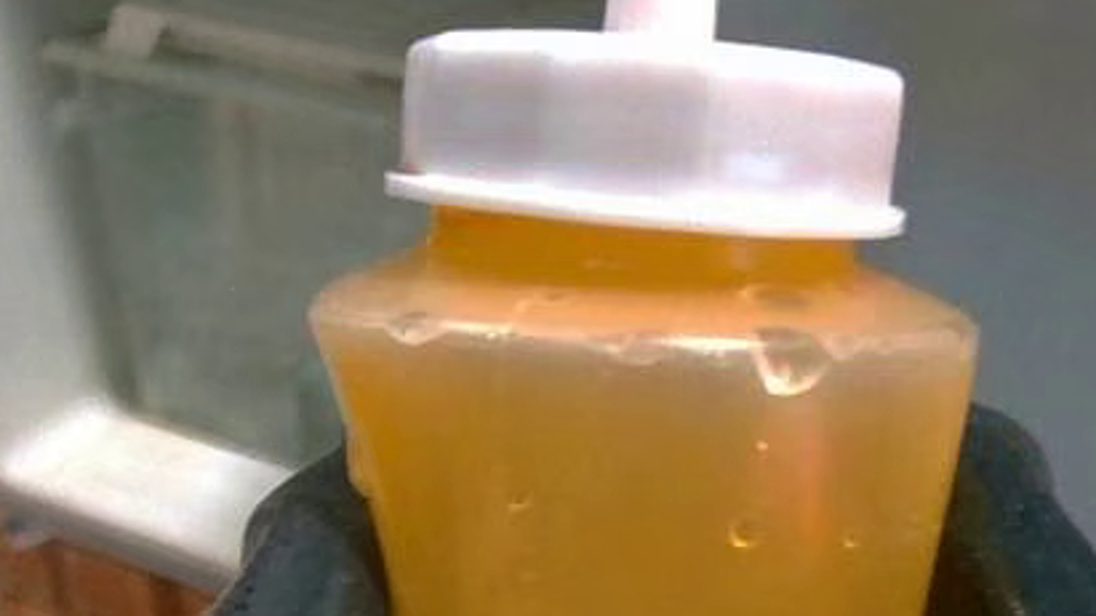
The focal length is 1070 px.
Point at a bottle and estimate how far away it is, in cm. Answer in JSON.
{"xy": [657, 430], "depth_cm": 6.0}
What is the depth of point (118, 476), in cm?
63.3
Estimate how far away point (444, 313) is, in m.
0.064
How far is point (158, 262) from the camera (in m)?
0.600
